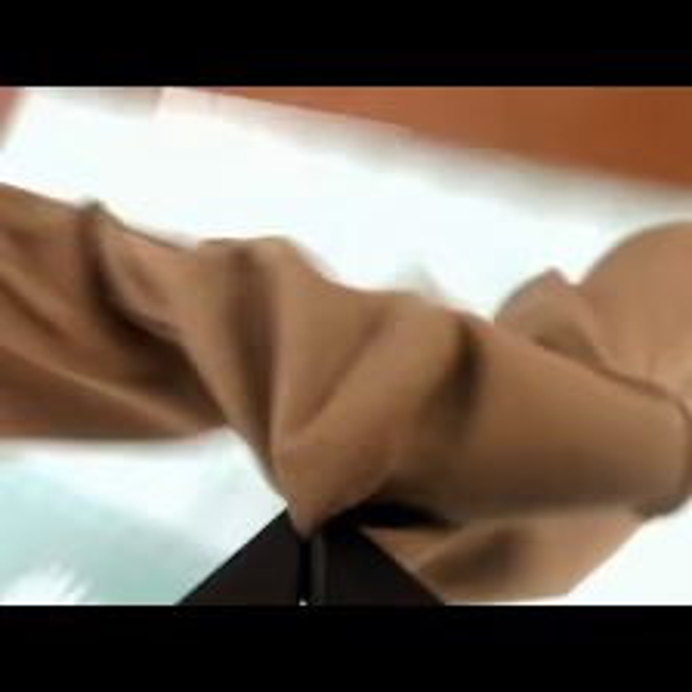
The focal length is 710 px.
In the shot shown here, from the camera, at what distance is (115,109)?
798mm

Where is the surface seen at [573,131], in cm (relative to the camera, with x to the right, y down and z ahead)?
(22.6, -21.0, 59.0)

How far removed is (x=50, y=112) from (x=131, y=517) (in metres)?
0.50

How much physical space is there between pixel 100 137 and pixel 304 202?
27.9 centimetres

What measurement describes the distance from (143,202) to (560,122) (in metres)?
0.41

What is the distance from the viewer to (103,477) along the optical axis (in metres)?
0.68

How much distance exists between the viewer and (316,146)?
2.234 feet

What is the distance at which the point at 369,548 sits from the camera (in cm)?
15.7

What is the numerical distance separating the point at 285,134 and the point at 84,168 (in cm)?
24.1

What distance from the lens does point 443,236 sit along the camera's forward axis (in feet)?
2.00

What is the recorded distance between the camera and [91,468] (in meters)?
0.68

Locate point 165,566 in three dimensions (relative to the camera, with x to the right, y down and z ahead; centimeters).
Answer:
(-12.0, 16.2, 62.7)

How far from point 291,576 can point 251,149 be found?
2.060 feet

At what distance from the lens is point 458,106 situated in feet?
2.02

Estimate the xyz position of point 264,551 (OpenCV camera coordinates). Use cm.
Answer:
(-0.8, 3.7, 15.8)

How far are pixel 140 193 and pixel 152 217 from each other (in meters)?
0.04

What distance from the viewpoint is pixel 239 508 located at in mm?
620

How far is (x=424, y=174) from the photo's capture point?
62.9 centimetres
